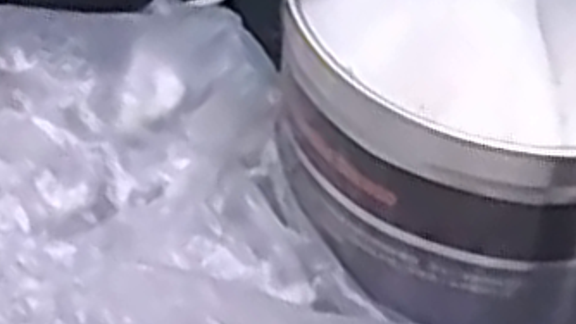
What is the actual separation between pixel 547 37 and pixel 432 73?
0.050 meters

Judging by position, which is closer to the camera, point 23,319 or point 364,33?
point 23,319

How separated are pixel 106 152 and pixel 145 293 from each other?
0.074 metres

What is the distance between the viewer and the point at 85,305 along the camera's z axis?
0.279m

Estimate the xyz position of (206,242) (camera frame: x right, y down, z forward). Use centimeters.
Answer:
(-2.0, 2.0, 31.8)

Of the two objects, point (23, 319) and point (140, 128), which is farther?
point (140, 128)

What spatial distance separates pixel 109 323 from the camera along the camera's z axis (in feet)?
0.909

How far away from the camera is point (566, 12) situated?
378mm

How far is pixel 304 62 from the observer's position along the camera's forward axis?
328mm

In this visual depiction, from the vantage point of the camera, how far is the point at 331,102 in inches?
12.99

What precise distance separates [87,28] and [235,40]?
48 mm

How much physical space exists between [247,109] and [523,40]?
85mm

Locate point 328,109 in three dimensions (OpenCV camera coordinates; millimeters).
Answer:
(11, -14, 330)

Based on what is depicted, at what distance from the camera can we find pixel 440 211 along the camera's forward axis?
1.034ft

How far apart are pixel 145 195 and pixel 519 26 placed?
0.121 metres

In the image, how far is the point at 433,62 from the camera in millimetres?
356

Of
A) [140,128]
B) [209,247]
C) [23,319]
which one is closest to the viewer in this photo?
[23,319]

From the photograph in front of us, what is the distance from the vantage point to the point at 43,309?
0.911 feet

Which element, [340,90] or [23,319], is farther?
[340,90]

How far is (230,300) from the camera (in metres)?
0.290

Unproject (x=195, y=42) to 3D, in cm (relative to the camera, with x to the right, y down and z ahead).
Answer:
(-2.9, -3.8, 39.5)

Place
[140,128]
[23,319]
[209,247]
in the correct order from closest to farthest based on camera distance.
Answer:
[23,319] < [209,247] < [140,128]

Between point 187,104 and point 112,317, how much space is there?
11.5cm
